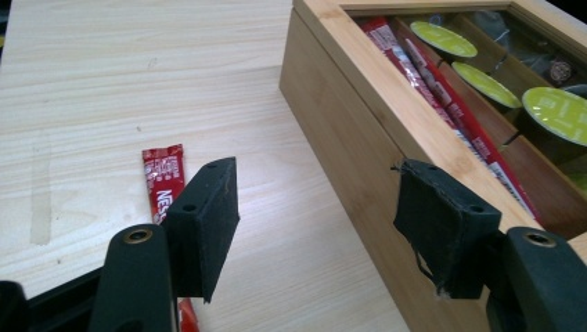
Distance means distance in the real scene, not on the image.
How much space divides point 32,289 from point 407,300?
0.636ft

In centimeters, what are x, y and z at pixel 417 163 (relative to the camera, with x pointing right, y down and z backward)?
(4.0, -0.1, -9.7)

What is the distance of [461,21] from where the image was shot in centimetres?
25.5

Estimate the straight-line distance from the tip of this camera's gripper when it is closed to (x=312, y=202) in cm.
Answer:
9.6

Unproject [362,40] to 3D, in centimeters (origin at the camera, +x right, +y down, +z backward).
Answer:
(4.1, -7.5, -18.0)

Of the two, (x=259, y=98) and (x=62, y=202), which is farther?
(x=259, y=98)

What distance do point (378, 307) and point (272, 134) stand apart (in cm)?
14.2

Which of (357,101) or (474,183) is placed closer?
(474,183)

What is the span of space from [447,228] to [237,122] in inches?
7.59

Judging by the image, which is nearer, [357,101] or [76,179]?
[357,101]

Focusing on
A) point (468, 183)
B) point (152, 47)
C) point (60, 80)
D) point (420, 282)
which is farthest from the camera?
point (152, 47)

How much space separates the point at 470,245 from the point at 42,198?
222 millimetres

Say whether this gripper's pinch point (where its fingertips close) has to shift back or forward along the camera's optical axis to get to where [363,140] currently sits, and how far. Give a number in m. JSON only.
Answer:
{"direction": "forward", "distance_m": 0.058}

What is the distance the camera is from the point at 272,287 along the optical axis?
0.17 meters

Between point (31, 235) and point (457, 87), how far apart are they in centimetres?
27.0

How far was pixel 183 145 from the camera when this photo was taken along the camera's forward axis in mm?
219

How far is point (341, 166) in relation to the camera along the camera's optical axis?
0.20 metres

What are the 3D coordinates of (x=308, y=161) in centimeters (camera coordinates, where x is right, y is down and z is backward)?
(1.1, -0.4, -22.9)

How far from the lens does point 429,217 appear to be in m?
0.08

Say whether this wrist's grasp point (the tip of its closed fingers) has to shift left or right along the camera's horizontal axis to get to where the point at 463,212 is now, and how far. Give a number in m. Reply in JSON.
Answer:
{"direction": "right", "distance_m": 0.030}

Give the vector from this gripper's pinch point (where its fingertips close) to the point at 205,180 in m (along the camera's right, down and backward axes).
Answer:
(-0.035, -0.003, 0.028)

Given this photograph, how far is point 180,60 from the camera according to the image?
27.8 cm

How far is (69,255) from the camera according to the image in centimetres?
16.3

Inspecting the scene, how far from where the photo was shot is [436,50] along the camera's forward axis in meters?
0.21

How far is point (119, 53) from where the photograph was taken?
0.886ft

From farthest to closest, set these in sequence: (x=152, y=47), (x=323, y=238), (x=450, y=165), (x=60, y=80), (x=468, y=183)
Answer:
1. (x=152, y=47)
2. (x=60, y=80)
3. (x=323, y=238)
4. (x=450, y=165)
5. (x=468, y=183)

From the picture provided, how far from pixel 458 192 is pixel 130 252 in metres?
0.08
